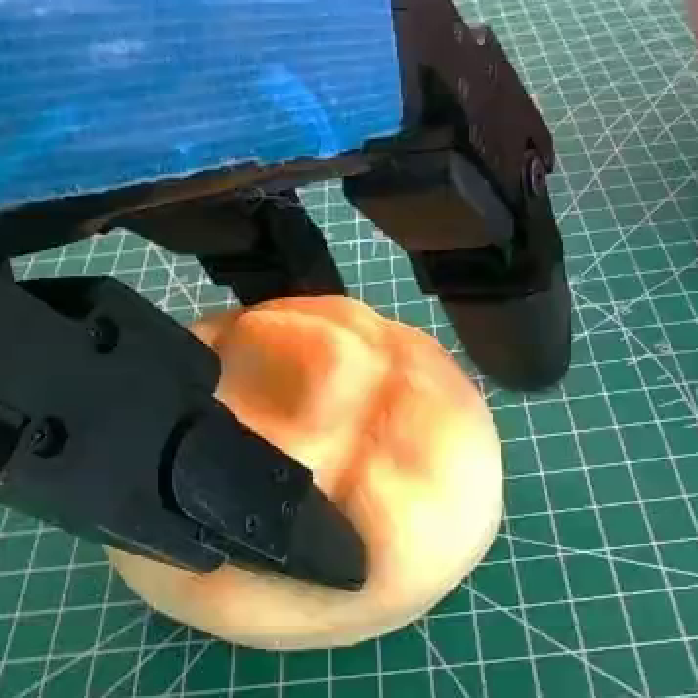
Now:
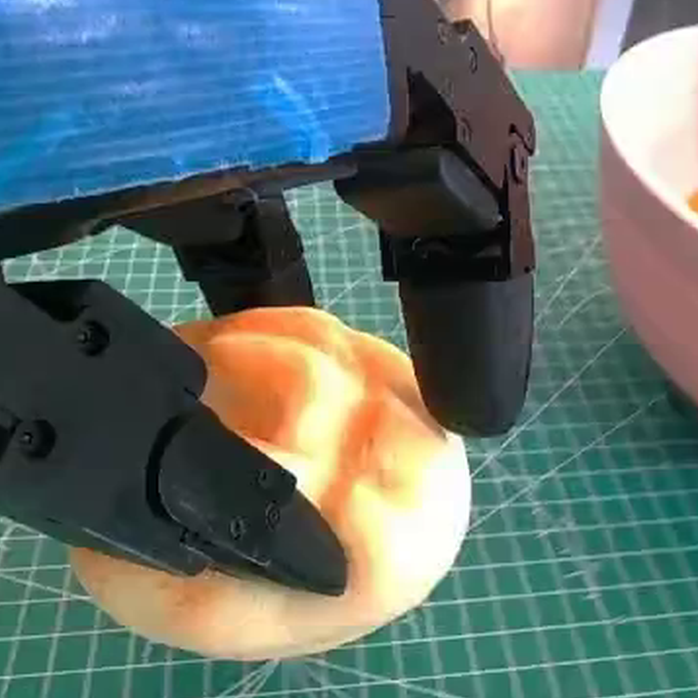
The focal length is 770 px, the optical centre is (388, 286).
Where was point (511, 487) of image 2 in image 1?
[594, 315]
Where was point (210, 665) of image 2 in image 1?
hidden
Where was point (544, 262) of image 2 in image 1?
[634, 81]
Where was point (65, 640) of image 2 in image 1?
hidden
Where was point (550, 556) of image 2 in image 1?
[642, 384]
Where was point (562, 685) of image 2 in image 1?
[657, 520]
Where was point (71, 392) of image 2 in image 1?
on the gripper
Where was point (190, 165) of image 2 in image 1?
on the gripper
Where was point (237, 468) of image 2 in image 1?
on the gripper
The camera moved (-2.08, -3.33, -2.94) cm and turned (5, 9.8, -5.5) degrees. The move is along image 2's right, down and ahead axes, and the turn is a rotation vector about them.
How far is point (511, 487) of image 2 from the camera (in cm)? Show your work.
In image 1: (594, 315)
Lens distortion: small
Corrected for the turn = (594, 315) rotated by (-5, -9.8, 5.5) degrees = (452, 394)
Shift in y = 394 - 487 = -93 px
Pixels from centre = 394 - 286 = 108 px
Depth = (focal length * move down - pixels from centre * move ahead) / shift = (770 * (-3.33) - 108 * (-2.94)) / (-93) = (-2564.1 - (-317.52)) / (-93) = -2246.58 / (-93) = 24.2 cm
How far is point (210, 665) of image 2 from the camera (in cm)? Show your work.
In image 1: hidden, so can't triangulate
Depth by eye ≈ 19.2 cm
